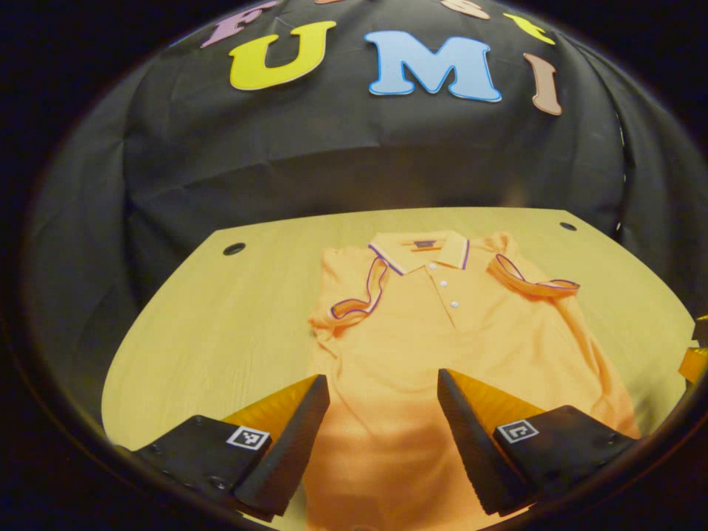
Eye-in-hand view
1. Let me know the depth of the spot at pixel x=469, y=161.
Roughly 52.8 cm.
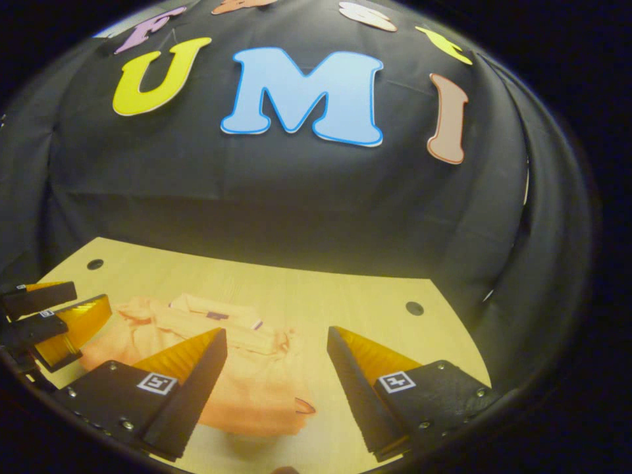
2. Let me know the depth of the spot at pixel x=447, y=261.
Roughly 56.1 cm.
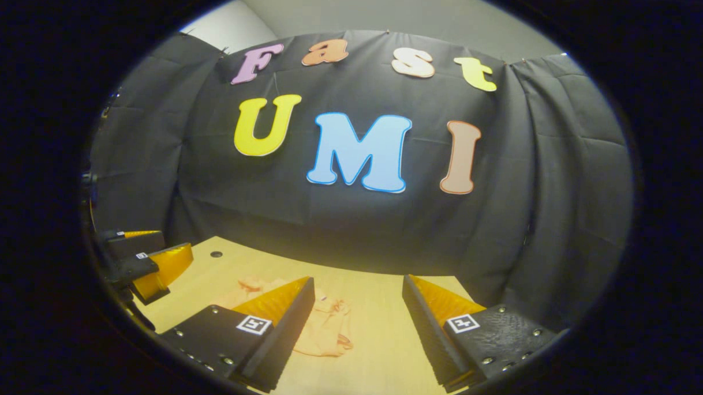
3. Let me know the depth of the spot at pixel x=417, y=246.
Roughly 63.0 cm.
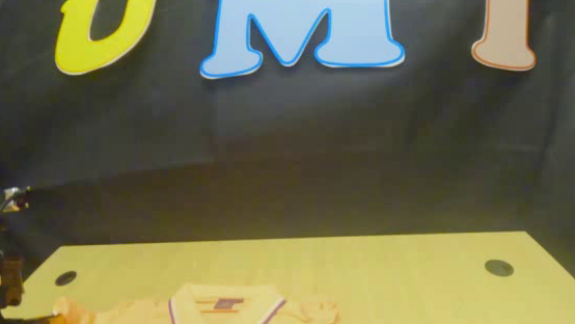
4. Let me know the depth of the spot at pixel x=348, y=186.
Roughly 60.0 cm.
